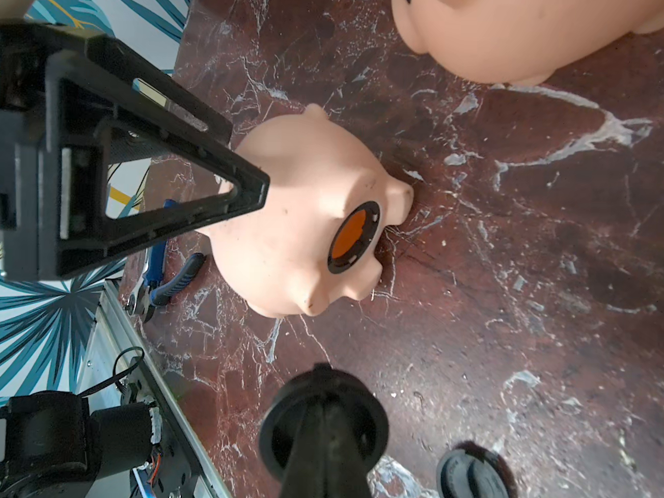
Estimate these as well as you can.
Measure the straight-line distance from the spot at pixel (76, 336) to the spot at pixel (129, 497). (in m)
0.308 meters
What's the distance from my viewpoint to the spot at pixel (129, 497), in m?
0.450 meters
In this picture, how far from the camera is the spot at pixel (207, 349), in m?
0.372 meters
